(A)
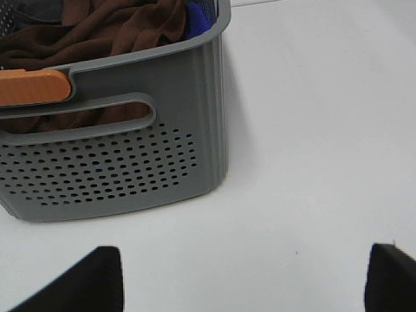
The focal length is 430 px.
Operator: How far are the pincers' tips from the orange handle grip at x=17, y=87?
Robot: The gap is 23.6 centimetres.
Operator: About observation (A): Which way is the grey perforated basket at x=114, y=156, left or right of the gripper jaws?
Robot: Left, that's it.
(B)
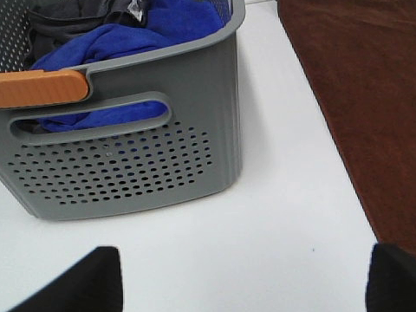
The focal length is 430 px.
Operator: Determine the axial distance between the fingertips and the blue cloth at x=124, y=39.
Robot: Looks like 41.3 centimetres.
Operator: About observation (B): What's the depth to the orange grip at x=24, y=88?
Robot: The orange grip at x=24, y=88 sits about 28.9 centimetres away.
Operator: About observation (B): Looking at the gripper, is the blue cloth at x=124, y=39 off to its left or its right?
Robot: My answer: left.
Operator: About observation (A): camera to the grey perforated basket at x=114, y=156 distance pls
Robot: 36.5 centimetres.
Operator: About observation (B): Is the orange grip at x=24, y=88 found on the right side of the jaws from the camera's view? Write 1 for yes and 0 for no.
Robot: 0
